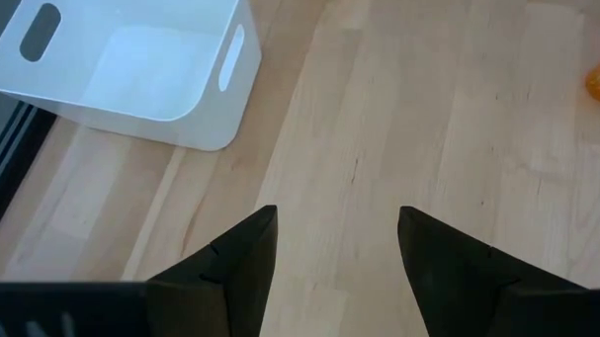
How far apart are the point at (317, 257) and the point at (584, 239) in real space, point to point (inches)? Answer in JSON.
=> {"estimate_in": 7.8}
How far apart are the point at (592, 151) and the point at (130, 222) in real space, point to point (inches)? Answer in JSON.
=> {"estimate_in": 15.4}
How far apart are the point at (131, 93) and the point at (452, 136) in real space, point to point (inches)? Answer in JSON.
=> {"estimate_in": 12.3}
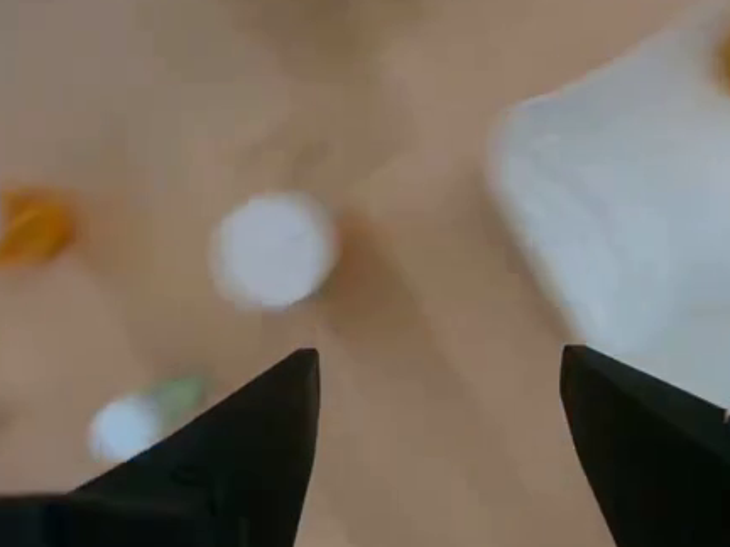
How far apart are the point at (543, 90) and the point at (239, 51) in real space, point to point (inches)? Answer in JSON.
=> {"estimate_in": 6.1}
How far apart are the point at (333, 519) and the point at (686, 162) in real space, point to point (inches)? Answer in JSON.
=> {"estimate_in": 10.2}
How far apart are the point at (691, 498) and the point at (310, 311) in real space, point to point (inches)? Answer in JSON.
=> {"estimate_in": 9.2}
